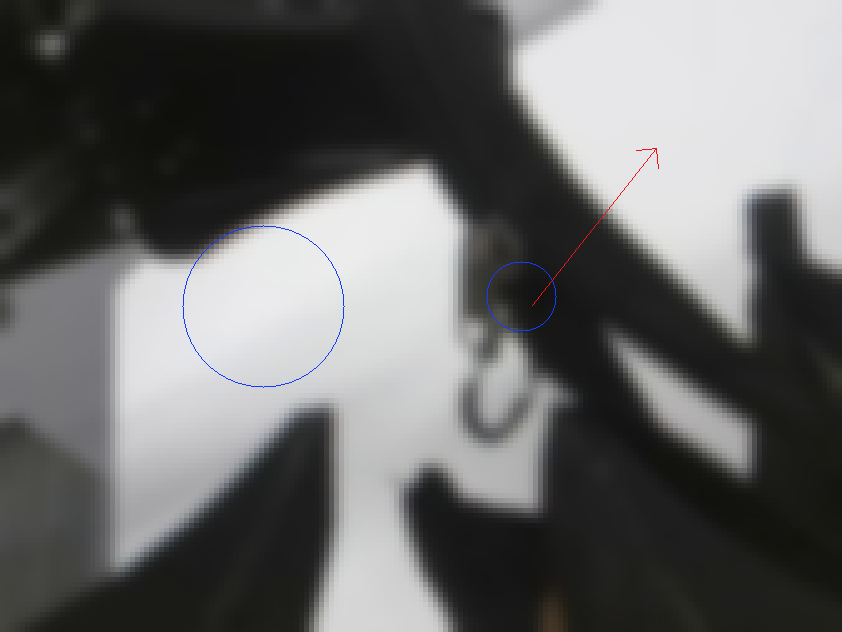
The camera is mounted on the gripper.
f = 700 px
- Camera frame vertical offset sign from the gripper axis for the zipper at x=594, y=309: up
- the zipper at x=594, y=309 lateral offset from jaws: 2.6 cm to the right
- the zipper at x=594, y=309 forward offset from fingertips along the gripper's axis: 0.5 cm
